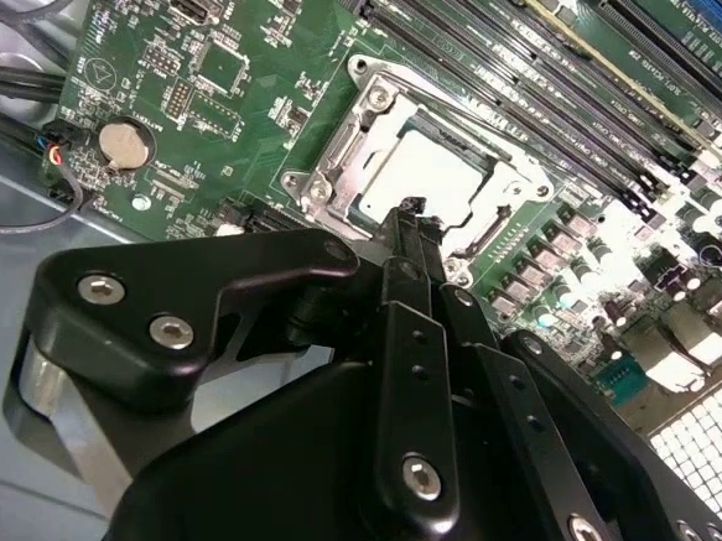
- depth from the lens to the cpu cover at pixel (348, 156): 20.1 cm.
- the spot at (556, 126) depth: 19.5 cm.
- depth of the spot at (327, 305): 10.9 cm.
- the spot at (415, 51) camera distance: 18.3 cm.
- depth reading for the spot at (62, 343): 6.9 cm.
